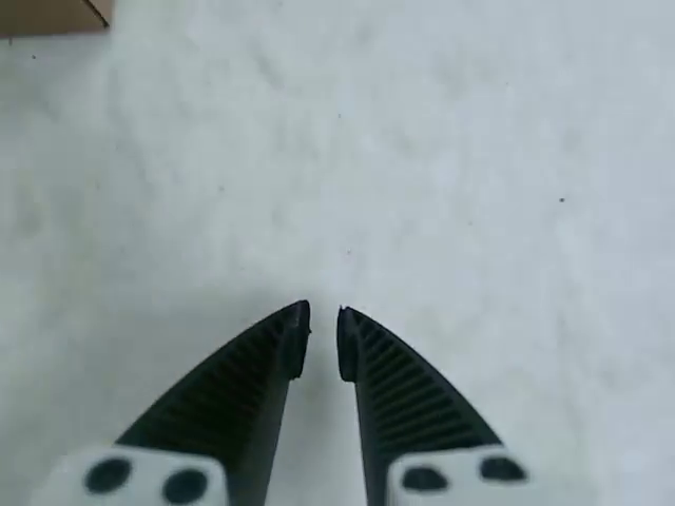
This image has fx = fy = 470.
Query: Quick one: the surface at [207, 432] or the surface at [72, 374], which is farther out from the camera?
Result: Between the surface at [72, 374] and the surface at [207, 432], the greater distance from the camera belongs to the surface at [72, 374].
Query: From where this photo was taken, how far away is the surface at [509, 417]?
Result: Looking through the camera, the surface at [509, 417] is about 135 mm away.
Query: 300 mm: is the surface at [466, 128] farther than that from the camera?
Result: No
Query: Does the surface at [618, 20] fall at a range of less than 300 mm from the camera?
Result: Yes
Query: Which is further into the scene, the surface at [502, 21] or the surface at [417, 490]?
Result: When the surface at [502, 21] and the surface at [417, 490] are compared by camera distance, the farther is the surface at [502, 21].
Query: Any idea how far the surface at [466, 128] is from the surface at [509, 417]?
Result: The surface at [509, 417] lies at a distance from the surface at [466, 128] of about 87 mm.
